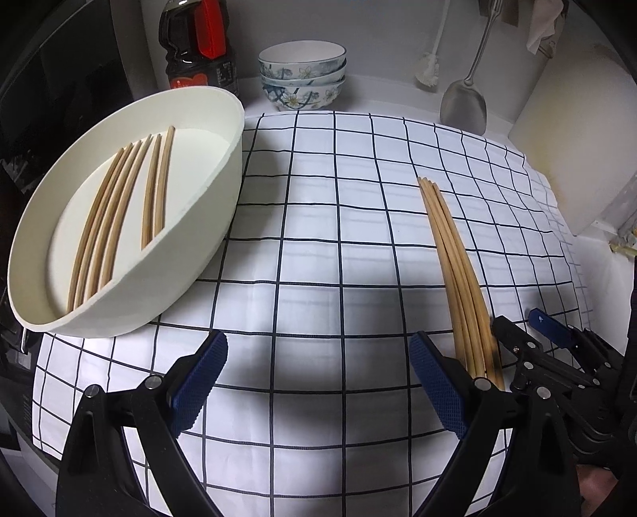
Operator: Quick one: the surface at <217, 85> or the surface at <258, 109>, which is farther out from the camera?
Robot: Looks like the surface at <258, 109>.
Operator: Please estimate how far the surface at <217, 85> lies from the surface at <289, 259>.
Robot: About 26.3 cm, straight-line.
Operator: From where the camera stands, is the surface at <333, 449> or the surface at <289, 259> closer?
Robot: I'd say the surface at <333, 449>.
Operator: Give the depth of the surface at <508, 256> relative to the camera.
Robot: The depth is 21.1 cm.
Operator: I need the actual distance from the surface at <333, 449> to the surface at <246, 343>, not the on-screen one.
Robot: roughly 9.4 cm
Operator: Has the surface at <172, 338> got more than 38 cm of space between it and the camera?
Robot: no
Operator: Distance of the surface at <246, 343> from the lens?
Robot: 15.8 cm or so.
